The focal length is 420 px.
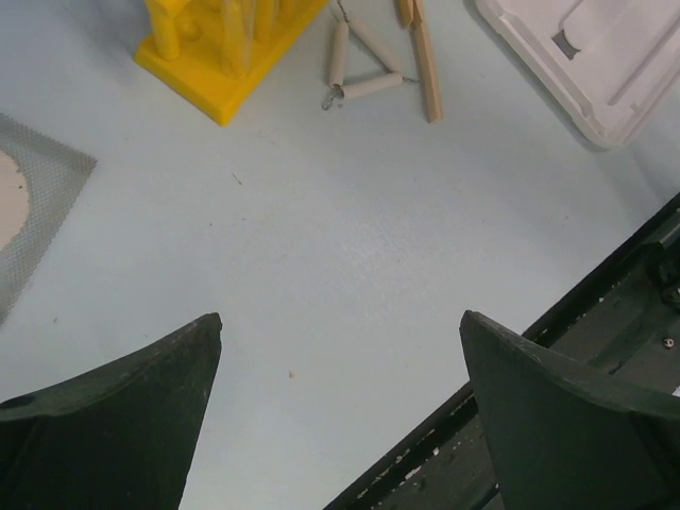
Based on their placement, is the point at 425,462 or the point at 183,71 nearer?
the point at 183,71

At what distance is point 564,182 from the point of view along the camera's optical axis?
39.2cm

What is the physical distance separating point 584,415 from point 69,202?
312 mm

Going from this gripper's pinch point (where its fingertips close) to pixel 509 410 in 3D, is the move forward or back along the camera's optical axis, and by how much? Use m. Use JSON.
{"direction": "back", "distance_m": 0.042}

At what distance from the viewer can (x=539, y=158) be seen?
38.7 centimetres

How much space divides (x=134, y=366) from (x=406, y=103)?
1.049ft

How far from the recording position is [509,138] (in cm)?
38.0

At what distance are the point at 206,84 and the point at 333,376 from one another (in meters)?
0.233

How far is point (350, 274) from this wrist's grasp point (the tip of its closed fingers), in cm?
17.6

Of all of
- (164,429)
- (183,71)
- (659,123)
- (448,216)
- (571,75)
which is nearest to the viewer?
(164,429)

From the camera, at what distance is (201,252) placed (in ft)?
0.973

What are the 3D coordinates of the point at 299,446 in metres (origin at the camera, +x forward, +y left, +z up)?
(0.301, 0.033, -0.137)

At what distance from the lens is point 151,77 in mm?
300

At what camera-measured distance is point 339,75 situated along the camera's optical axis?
1.089 feet

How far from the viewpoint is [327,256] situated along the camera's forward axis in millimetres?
322

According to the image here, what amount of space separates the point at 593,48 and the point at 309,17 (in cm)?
28.9

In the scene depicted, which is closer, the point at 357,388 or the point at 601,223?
the point at 357,388

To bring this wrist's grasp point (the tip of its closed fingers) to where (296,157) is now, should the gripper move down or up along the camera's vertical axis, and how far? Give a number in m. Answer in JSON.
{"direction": "up", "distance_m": 0.096}

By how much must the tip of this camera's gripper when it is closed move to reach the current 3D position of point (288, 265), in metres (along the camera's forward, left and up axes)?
(0.163, 0.040, 0.013)

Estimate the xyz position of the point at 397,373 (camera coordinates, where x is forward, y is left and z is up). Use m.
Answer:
(0.327, -0.043, -0.091)

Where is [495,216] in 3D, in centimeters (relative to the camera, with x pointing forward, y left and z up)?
(36.7, -13.4, 3.7)

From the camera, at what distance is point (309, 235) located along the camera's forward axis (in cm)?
32.0

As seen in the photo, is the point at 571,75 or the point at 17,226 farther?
the point at 571,75

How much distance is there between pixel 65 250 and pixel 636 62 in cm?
55.0

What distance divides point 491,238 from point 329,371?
18.1cm

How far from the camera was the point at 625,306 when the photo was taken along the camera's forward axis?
39.1cm

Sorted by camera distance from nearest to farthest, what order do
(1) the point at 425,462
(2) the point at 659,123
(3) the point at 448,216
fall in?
1. (1) the point at 425,462
2. (3) the point at 448,216
3. (2) the point at 659,123
